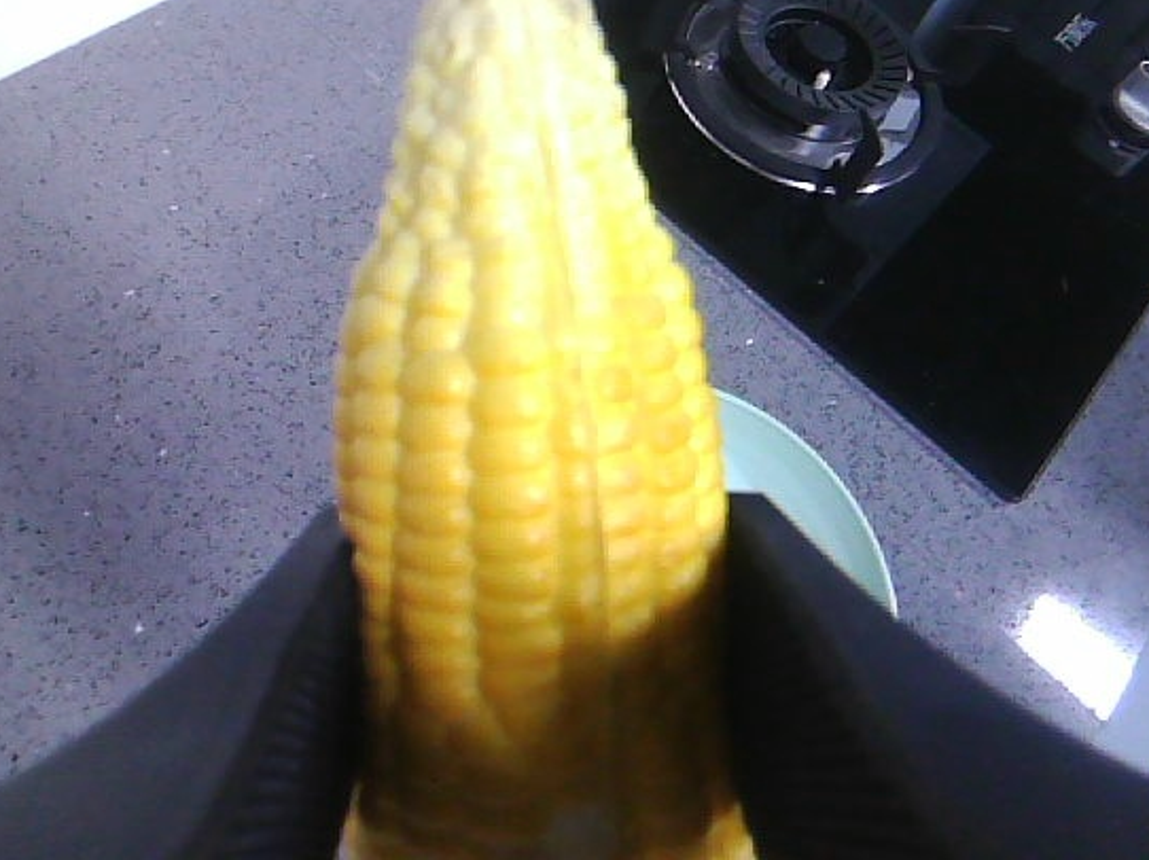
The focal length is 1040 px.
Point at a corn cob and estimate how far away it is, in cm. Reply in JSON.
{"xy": [524, 481], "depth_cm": 9.6}
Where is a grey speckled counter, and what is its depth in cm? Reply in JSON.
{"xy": [100, 331], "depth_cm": 47.4}
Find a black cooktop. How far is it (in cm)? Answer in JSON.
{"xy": [946, 289], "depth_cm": 59.1}
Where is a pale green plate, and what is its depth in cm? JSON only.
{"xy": [808, 503], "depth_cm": 48.4}
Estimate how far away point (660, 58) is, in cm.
63.5
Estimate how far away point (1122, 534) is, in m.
0.534
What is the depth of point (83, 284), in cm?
48.5
